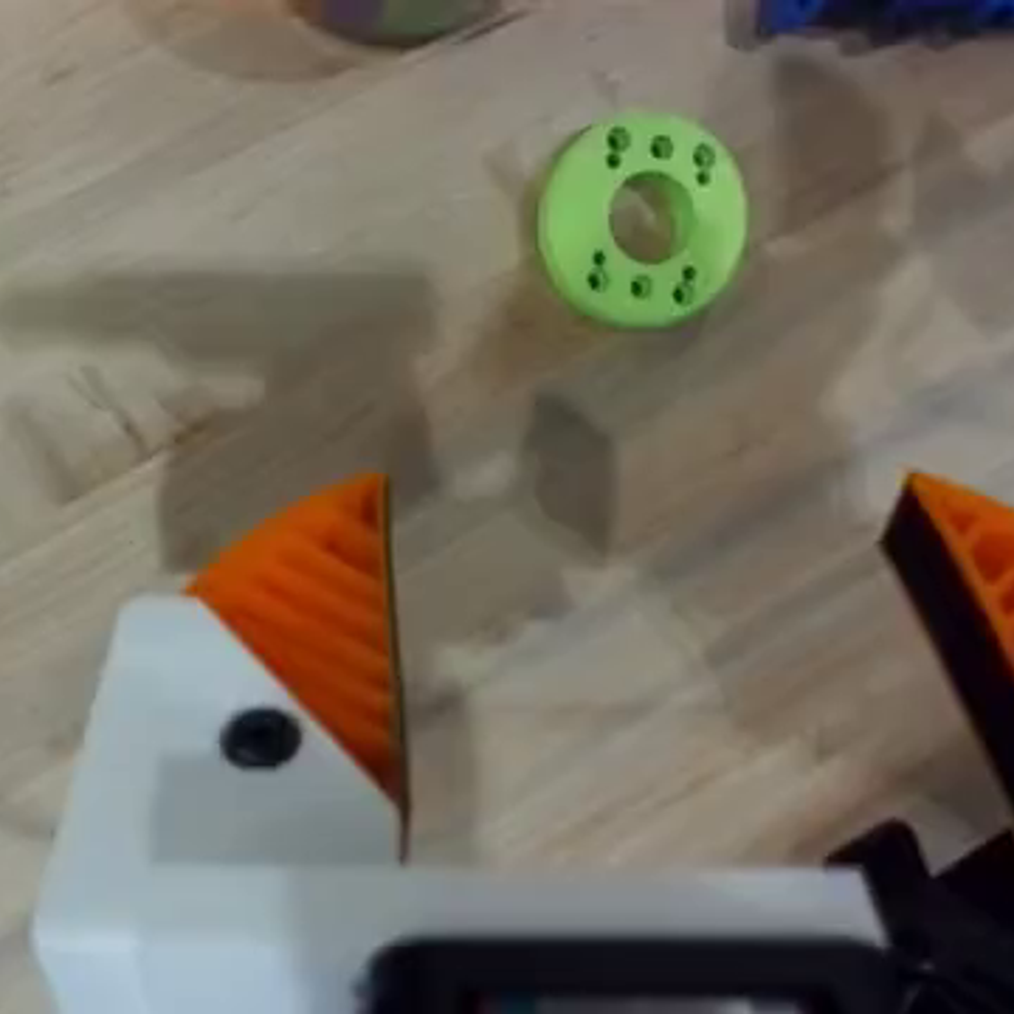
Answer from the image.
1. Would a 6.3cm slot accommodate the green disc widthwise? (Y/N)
N.
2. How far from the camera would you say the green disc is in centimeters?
Somewhere near 44.1cm.
